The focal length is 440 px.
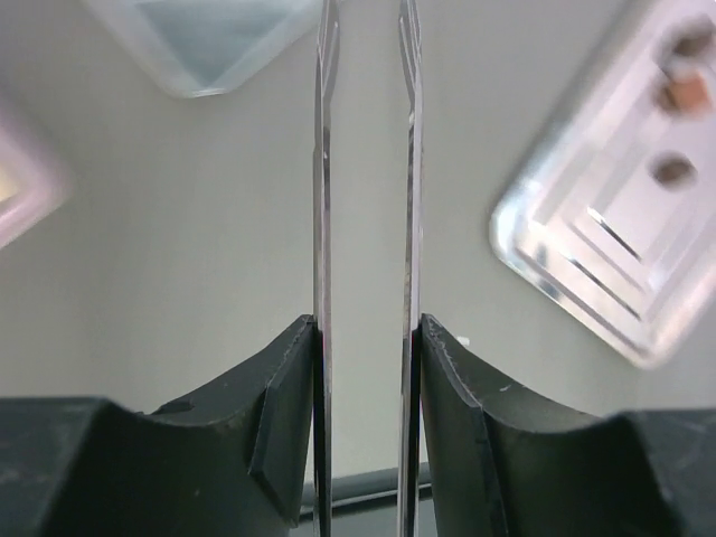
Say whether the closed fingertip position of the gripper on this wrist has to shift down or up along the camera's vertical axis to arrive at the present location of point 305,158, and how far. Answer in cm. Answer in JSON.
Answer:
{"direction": "up", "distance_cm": 10.3}

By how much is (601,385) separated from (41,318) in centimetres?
50.1

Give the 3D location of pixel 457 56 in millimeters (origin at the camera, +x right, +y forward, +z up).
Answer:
(73, 342, 168)

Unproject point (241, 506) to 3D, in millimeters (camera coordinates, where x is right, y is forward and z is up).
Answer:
(-19, 67, -37)

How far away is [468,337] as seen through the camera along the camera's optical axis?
0.396 m

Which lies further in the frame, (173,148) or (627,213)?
(627,213)

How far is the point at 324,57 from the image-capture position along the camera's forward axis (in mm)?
317

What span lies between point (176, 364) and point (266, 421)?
289 mm

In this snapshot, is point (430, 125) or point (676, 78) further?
point (676, 78)

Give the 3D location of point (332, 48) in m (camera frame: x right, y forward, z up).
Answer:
(-0.023, 0.318, 0.161)

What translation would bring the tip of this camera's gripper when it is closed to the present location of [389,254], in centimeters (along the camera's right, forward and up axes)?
(2.1, 21.2, 3.1)

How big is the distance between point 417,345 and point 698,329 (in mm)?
481

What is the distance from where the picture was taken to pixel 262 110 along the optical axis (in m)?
0.314

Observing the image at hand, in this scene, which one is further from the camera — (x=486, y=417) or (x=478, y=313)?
(x=478, y=313)

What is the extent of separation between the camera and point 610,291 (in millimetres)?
425

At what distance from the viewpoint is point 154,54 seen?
0.289m

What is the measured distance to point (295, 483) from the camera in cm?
10.8

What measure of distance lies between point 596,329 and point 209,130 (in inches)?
15.24

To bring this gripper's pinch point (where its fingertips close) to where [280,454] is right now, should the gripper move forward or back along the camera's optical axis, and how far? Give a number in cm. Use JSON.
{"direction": "back", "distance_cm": 5.9}

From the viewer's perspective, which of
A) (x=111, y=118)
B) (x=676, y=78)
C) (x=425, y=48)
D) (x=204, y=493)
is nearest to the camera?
(x=204, y=493)

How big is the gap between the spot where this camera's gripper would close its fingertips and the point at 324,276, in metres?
0.204

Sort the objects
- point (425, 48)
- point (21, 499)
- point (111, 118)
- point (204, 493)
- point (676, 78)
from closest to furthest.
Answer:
1. point (21, 499)
2. point (204, 493)
3. point (111, 118)
4. point (425, 48)
5. point (676, 78)

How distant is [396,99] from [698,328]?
41.1cm

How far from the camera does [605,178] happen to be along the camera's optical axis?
39.8 centimetres

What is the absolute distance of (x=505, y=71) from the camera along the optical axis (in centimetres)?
35.4

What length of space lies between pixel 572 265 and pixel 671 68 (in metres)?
0.198

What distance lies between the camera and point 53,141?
28.5cm
